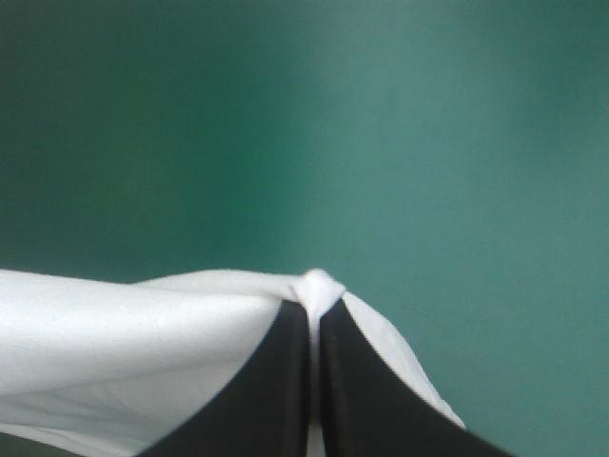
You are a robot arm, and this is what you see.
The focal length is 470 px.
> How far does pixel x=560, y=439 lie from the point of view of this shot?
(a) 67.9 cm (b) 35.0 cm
b
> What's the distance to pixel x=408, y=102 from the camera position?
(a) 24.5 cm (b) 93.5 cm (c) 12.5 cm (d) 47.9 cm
d
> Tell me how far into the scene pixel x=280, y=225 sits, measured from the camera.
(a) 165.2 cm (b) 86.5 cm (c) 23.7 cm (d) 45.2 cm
d
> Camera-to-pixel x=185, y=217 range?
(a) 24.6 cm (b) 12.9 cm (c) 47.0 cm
c
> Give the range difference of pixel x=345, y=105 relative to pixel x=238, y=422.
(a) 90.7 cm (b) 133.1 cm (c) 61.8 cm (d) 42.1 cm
d
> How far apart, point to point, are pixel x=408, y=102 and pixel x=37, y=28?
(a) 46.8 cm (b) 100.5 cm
a
